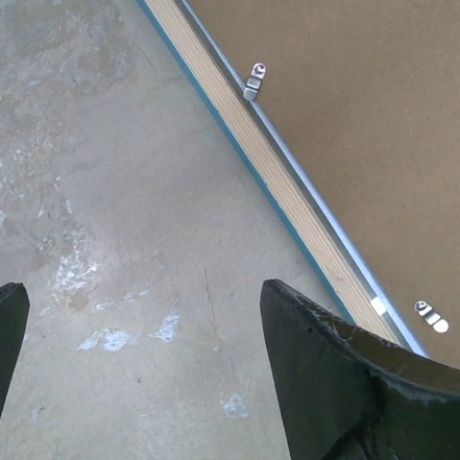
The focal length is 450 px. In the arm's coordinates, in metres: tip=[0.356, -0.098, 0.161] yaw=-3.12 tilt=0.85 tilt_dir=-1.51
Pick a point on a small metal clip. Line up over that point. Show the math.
Small metal clip: pixel (253, 81)
Going straight down, the gripper lands at: (162, 255)
Gap right in the image ≈ 0.056 m
Gap up in the image ≈ 0.111 m
Image right, in the arm's axes = (cos(yaw), sin(yaw)) = (cos(-3.12), sin(-3.12)) = (-1.000, -0.022)
Image up, in the arm's axes = (-sin(yaw), cos(yaw)) = (0.022, -1.000)
Move = gap right · image right + gap up · image up = 0.056 · (-1.000, -0.022) + 0.111 · (0.022, -1.000) = (-0.054, -0.112) m
New position = tip + move = (0.356, -0.098) + (-0.054, -0.112) = (0.302, -0.210) m
Distance to move = √((-0.054)² + (-0.112)²) = 0.124 m
Lined up already (within 0.02 m)? 0.124 ≥ 0.02, so no
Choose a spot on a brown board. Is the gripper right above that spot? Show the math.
Brown board: pixel (432, 57)
Going straight down, the gripper lands at: (162, 255)
Gap right in the image ≈ 0.173 m
Gap up in the image ≈ 0.129 m
Image right, in the arm's axes = (cos(yaw), sin(yaw)) = (cos(-3.12), sin(-3.12)) = (-1.000, -0.022)
Image up, in the arm's axes = (-sin(yaw), cos(yaw)) = (0.022, -1.000)
Move = gap right · image right + gap up · image up = 0.173 · (-1.000, -0.022) + 0.129 · (0.022, -1.000) = (-0.170, -0.133) m
New position = tip + move = (0.356, -0.098) + (-0.170, -0.133) = (0.186, -0.231) m
Distance to move = √((-0.170)² + (-0.133)²) = 0.216 m
Lined up (within 0.02 m)? 0.216 ≥ 0.02, so no
